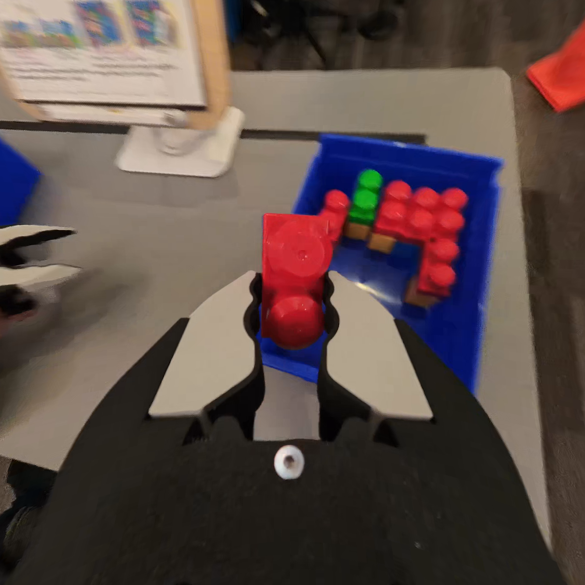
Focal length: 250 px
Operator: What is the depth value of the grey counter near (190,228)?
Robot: approx. 418 mm
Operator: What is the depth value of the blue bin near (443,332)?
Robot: approx. 282 mm
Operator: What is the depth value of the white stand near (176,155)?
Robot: approx. 467 mm
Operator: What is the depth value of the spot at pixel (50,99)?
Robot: approx. 339 mm
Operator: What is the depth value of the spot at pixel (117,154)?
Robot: approx. 490 mm
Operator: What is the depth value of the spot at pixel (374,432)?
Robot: approx. 64 mm
